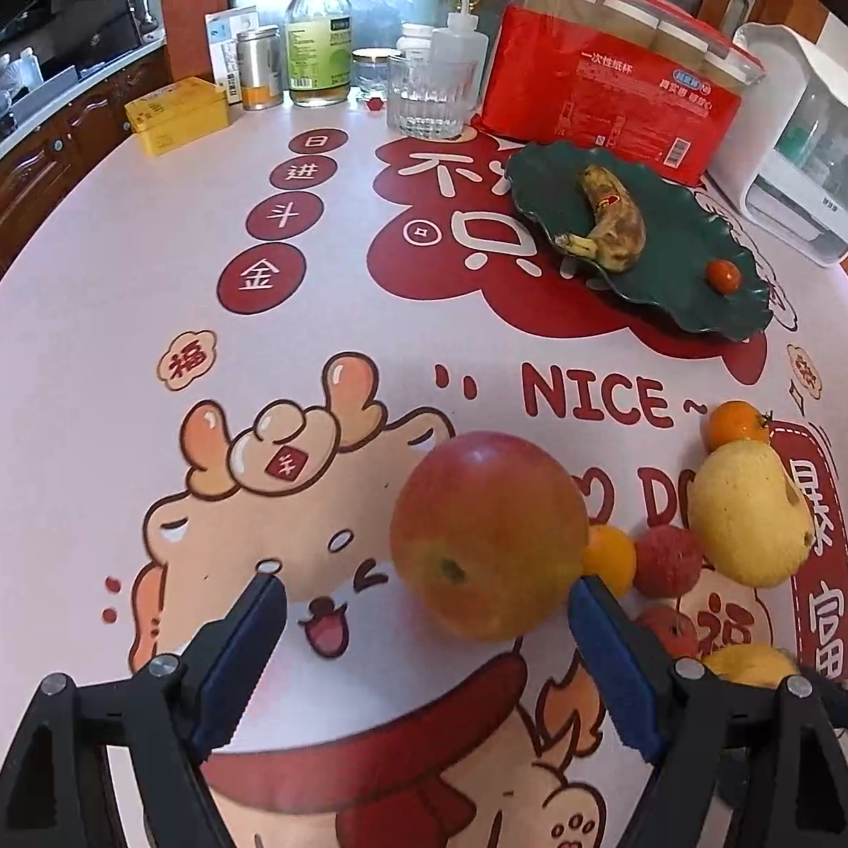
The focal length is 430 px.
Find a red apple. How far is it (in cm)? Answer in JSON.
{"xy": [487, 525], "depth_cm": 11.8}
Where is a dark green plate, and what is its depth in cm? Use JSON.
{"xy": [687, 235], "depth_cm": 28.0}
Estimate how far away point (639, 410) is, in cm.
20.9
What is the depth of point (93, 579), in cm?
15.0
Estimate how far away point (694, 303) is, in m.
0.244
